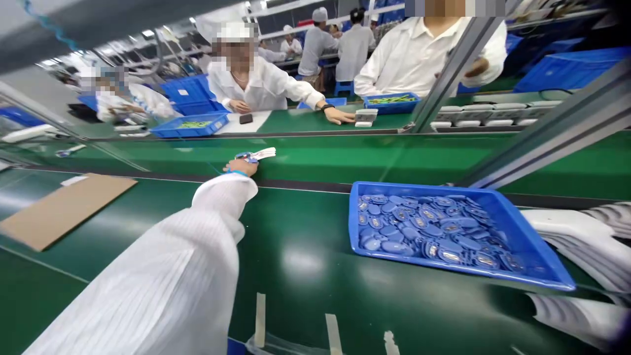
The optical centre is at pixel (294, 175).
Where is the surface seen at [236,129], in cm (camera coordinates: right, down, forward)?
(-30.0, -31.6, 79.8)

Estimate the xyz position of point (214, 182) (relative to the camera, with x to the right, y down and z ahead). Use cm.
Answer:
(-16.8, 1.9, 32.2)

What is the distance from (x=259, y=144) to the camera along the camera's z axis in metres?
1.187

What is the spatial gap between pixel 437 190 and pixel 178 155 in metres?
1.642

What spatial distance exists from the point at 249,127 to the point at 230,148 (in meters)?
0.501

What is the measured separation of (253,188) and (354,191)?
0.226 metres

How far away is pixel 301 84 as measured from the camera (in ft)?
2.450

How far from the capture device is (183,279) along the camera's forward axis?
130 millimetres

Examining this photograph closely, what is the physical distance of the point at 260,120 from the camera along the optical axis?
89.1cm

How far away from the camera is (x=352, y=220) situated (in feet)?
0.897

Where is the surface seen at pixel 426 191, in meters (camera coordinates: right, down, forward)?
(0.276, 0.045, 0.321)

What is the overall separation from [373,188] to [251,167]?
0.329 metres

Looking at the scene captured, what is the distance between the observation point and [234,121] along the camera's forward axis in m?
0.909

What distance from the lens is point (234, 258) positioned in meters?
0.194

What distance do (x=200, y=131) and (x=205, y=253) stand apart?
86.3 centimetres

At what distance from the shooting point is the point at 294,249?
49.9 cm

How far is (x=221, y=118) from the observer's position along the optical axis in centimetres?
89.6
